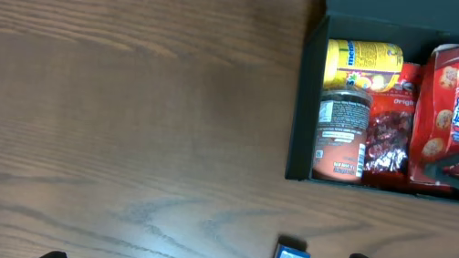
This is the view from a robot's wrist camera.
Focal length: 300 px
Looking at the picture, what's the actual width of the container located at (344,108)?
52 mm or so.
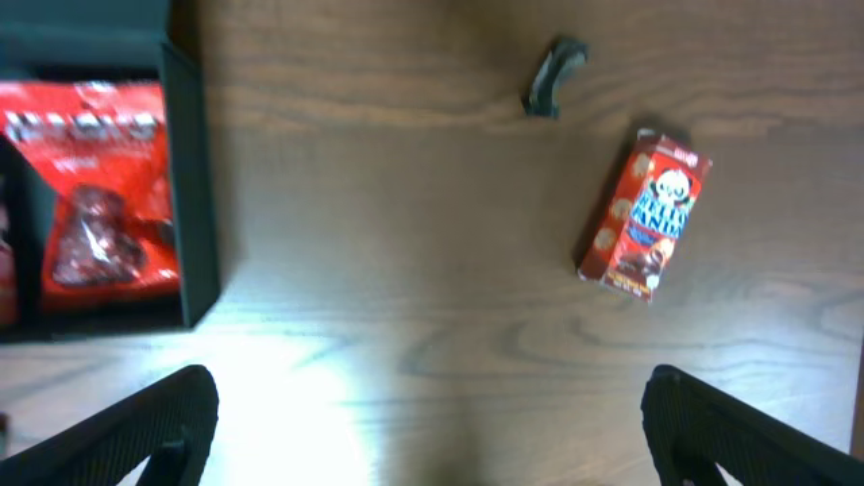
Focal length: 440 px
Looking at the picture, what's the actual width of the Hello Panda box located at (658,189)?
68 mm or so.
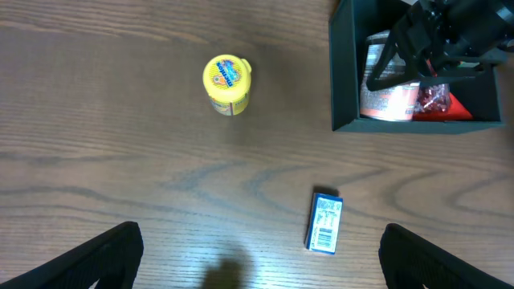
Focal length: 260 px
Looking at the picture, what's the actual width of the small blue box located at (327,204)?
38 mm or so.
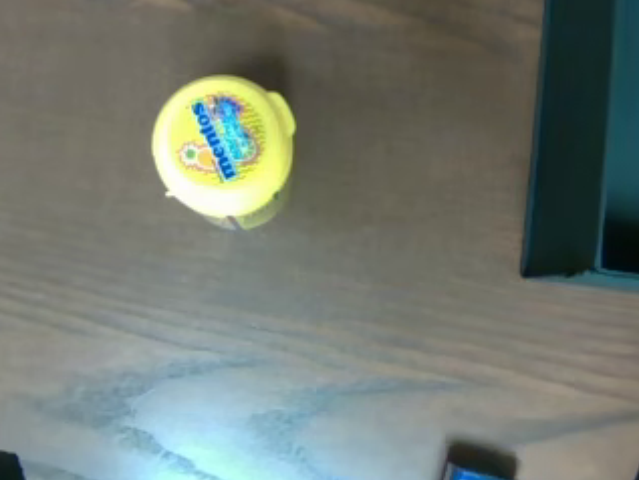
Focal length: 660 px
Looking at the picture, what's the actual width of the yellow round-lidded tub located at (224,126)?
56 mm or so.
